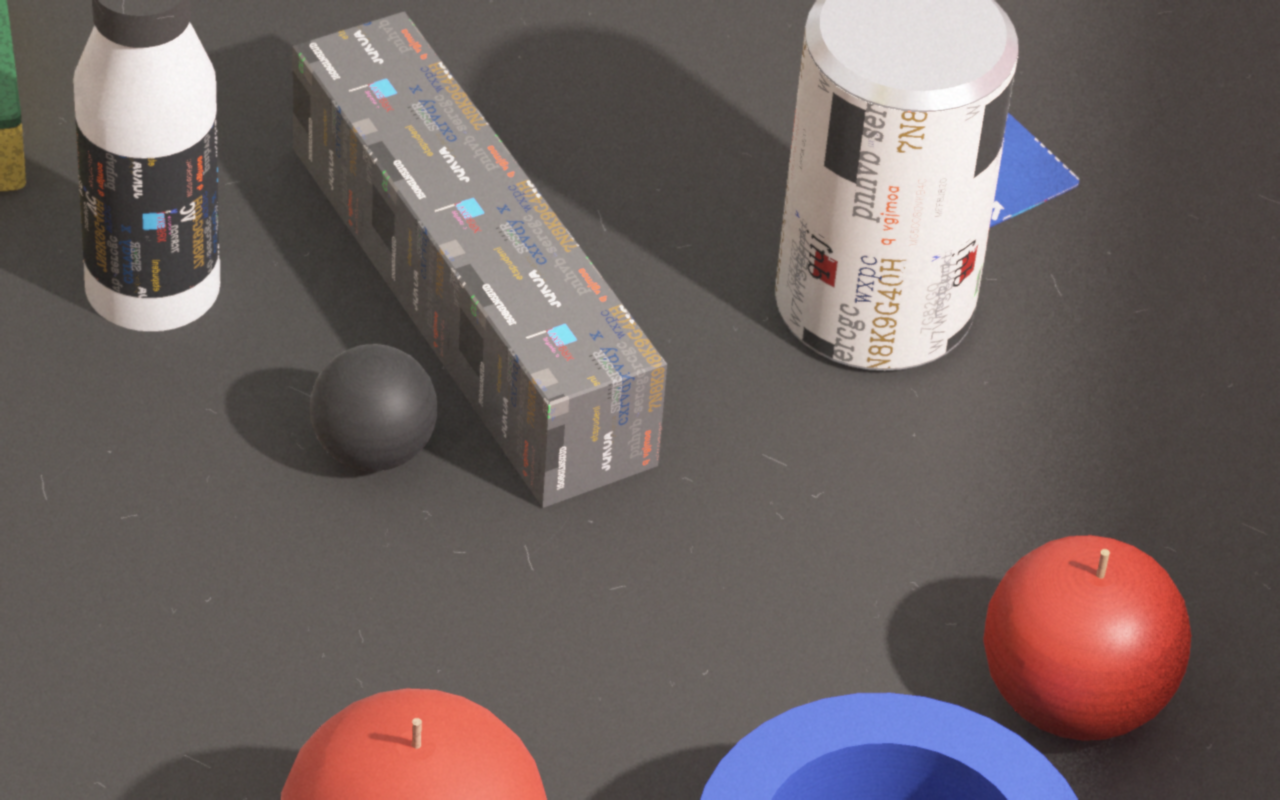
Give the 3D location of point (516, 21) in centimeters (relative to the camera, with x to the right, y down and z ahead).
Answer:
(-4.3, -13.3, 144.4)

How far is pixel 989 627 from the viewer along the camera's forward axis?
121.9 centimetres

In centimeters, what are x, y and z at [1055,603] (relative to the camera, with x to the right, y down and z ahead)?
(12.1, 5.9, 120.1)

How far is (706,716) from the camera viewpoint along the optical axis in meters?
1.232

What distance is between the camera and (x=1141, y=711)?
120.8 centimetres

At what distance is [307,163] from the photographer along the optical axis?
138.3 centimetres

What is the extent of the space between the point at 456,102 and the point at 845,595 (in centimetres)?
21.3

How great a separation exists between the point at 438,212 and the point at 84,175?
112 millimetres

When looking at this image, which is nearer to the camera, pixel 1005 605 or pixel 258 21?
pixel 1005 605

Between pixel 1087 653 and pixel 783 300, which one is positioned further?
pixel 783 300

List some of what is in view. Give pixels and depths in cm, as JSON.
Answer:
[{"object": "can", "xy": [893, 176], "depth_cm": 126.9}, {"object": "ball", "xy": [373, 407], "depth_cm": 126.4}]

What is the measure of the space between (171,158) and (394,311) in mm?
103

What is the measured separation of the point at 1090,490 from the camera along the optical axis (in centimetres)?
130.5

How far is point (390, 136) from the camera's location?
1330mm

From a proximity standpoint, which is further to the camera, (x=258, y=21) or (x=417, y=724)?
(x=258, y=21)

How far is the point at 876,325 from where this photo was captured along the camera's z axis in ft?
4.318

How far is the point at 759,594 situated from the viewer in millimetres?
1267

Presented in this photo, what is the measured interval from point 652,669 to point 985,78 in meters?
0.207
